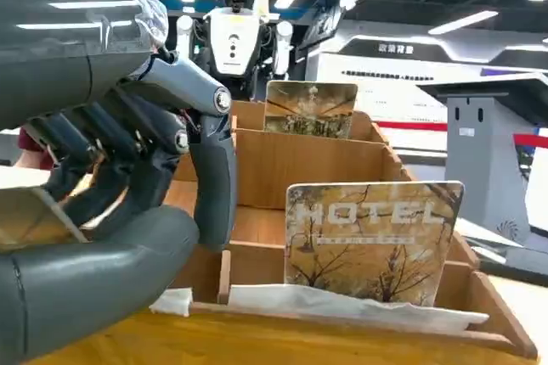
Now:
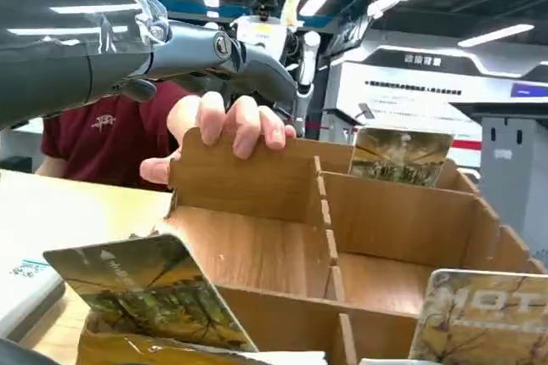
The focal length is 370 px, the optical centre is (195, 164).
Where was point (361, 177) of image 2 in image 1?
[273, 132]
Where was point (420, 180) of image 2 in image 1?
[332, 133]
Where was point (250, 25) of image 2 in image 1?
[223, 17]
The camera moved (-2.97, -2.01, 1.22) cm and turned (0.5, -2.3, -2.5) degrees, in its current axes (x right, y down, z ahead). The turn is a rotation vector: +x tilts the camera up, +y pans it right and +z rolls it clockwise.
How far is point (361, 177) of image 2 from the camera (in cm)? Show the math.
Same point in image 1: (273, 132)
Lens distortion: small
With the camera's turn undone = (273, 132) rotated by (-0.5, 2.3, 2.5) degrees = (290, 139)
Disparity in x = 290 − 361 = -71 px
Pixels from centre = 290 − 195 = 95 px
Depth = (focal length × move right − pixels from centre × move ahead) / disparity = (370 × (-2.97) − 95 × 1.22) / (-71) = (-1098.9 − 115.9) / (-71) = -1214.8 / (-71) = 17.1 cm
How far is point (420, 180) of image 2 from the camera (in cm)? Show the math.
Same point in image 1: (332, 133)
Lens distortion: small
With the camera's turn undone = (332, 133) rotated by (-0.5, 2.3, 2.5) degrees = (350, 142)
Disparity in x = 350 − 420 = -70 px
Pixels from centre = 350 − 195 = 155 px
Depth = (focal length × move right − pixels from centre × move ahead) / disparity = (370 × (-2.97) − 155 × 1.22) / (-70) = (-1098.9 − 189.1) / (-70) = -1288 / (-70) = 18.4 cm
